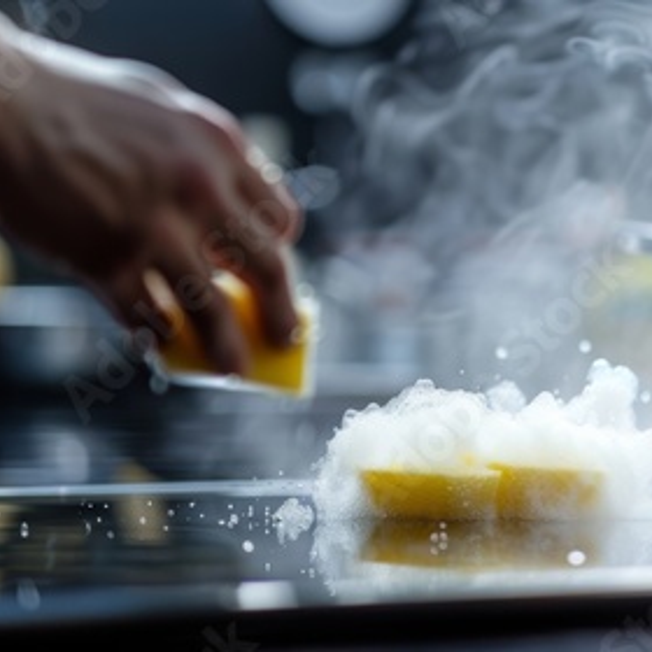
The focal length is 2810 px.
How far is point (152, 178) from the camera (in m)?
1.159
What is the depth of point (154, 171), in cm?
115.7
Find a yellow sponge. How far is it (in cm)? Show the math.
Position in the image: (485, 492)
Endpoints: (366, 494), (599, 492)
Size in pixels = sqrt((599 - 366)^2 + (494 - 492)^2) = 233 px
Actual size ≈ 10.1 cm
Depth = focal length * actual size / size in pixels = 2810 * 10.1 / 233 = 121.8 cm
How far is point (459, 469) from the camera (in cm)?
121.1
